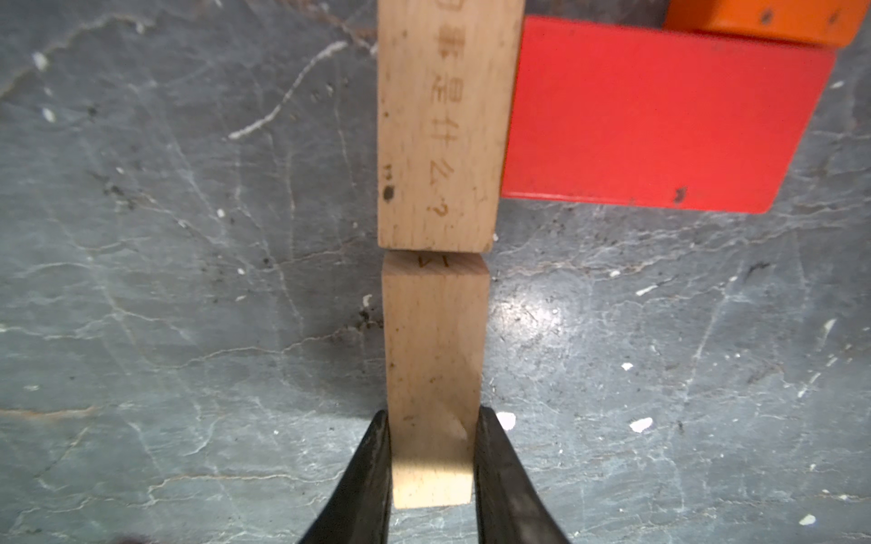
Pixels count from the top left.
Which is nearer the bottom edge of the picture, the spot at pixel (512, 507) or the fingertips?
the spot at pixel (512, 507)
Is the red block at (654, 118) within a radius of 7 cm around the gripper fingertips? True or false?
false
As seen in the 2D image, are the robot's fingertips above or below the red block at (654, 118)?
below
